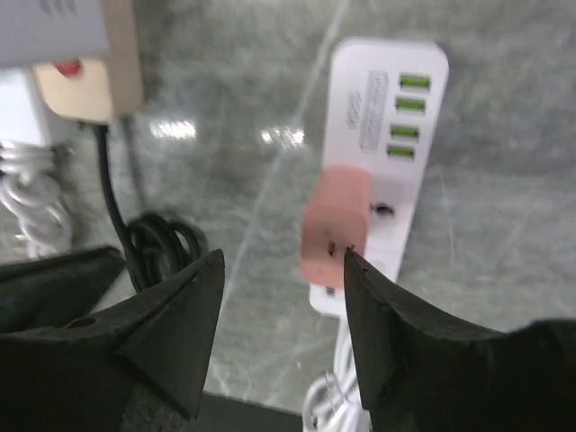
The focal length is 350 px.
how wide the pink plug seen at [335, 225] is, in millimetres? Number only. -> 26
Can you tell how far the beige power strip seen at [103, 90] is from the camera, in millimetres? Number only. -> 187
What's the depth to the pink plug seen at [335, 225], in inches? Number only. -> 5.6
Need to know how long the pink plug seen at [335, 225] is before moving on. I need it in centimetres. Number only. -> 5.6
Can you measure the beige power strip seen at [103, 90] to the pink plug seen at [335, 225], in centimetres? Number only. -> 14.5
